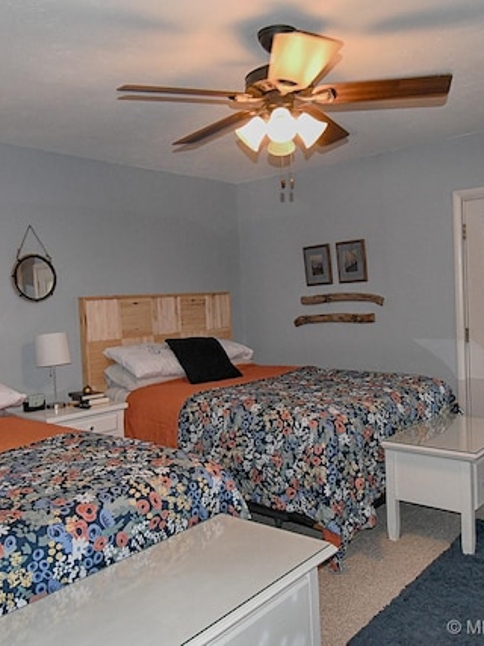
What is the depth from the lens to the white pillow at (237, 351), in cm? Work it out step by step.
Opposite edges: (216, 339), (254, 354)
Actual size across the line of sight ≈ 32.3 cm
Size in the image = √((254 − 216)² + (354 − 339)²) = 41 px
Focal length ≈ 590 px
Depth = focal length × actual size / size in the image = 590 × 32.3 / 41 = 464.8 cm
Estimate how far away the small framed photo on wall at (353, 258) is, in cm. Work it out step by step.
Opposite edges: (351, 240), (351, 283)
Actual size across the line of sight ≈ 34.9 cm
Size in the image = 283 − 240 = 43 px
Depth = focal length × actual size / size in the image = 590 × 34.9 / 43 = 478.9 cm
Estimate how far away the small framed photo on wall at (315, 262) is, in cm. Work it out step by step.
Opposite edges: (316, 245), (320, 285)
Actual size across the line of sight ≈ 34.5 cm
Size in the image = √((320 − 316)² + (285 − 245)²) = 40 px
Depth = focal length × actual size / size in the image = 590 × 34.5 / 40 = 508.9 cm
